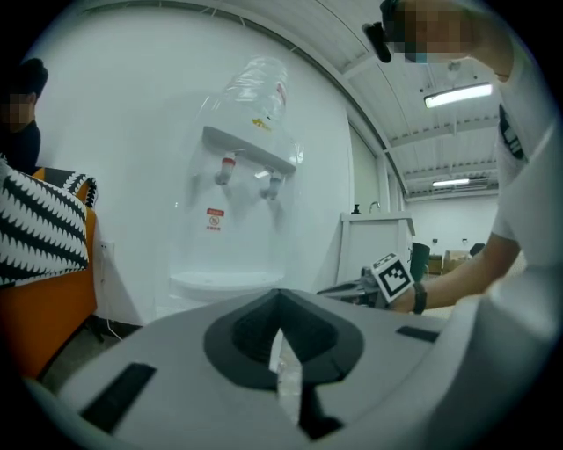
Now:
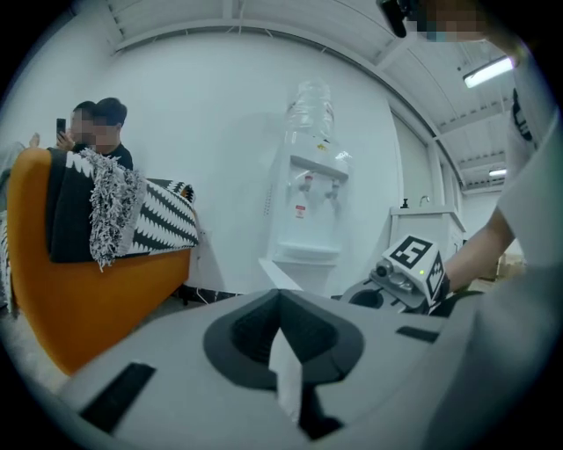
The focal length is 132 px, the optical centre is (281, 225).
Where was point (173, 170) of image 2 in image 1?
[81, 158]
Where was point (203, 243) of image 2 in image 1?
[105, 261]
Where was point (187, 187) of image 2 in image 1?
[90, 181]
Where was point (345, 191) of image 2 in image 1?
[290, 190]
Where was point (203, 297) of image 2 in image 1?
[116, 332]
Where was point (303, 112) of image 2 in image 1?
[245, 84]
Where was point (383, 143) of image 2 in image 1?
[336, 147]
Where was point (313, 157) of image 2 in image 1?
[243, 135]
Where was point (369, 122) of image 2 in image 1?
[325, 124]
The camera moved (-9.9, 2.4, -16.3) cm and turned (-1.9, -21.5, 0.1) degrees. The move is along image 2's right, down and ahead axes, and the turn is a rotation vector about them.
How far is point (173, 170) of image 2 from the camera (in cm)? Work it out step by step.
Match in image 1: (81, 158)
Lens distortion: too large to triangulate
Estimated depth ≈ 58.7 cm
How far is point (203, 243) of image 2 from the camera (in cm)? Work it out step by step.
Match in image 1: (105, 261)
Lens distortion: too large to triangulate
Estimated depth ≈ 63.8 cm
